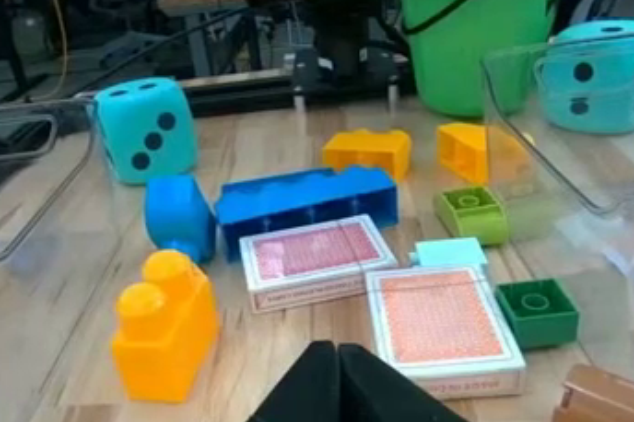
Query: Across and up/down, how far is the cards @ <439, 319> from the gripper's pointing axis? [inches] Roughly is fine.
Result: 3 to the right and 3 down
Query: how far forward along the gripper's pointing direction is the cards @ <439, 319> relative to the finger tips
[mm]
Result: 184
